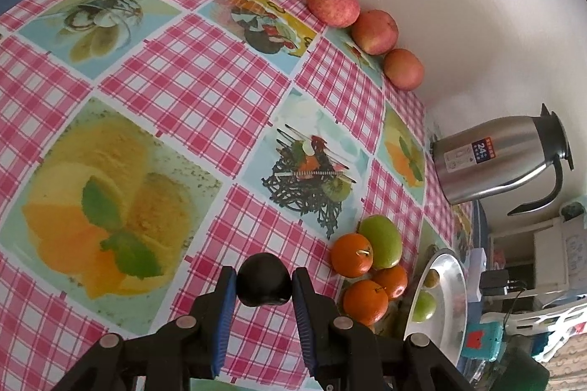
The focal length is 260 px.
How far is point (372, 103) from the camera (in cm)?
29.4
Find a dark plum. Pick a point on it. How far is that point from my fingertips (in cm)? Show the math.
Where the fingertips would meet: at (260, 273), depth ≈ 13.1 cm
Dark plum: at (263, 285), depth ≈ 11.4 cm
Ahead = object depth - fingertip depth = 11.4 - 13.1 = -1.7 cm
Right of the fingertips ≈ 0.1 cm
Down from the fingertips ≈ 0.1 cm
Total distance = √(ahead² + right² + down²) = √((-1.7)² + 0.1² + 0.1²) = 1.7 cm
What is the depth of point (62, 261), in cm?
11.4
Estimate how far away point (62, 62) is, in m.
0.127
